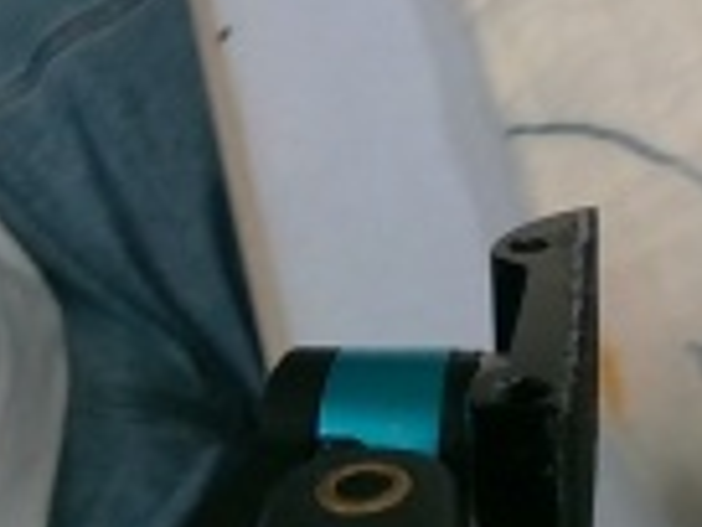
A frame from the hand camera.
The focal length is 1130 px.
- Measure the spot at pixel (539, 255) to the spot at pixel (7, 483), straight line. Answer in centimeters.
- 22.3 centimeters.
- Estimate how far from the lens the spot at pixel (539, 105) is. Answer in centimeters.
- 17.4 centimeters.
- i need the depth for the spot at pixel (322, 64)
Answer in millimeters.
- 203 millimeters.
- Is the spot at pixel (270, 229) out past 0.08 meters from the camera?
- Yes.
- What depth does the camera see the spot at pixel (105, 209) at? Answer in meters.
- 0.358 meters.
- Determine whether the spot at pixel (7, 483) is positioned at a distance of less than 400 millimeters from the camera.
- Yes.
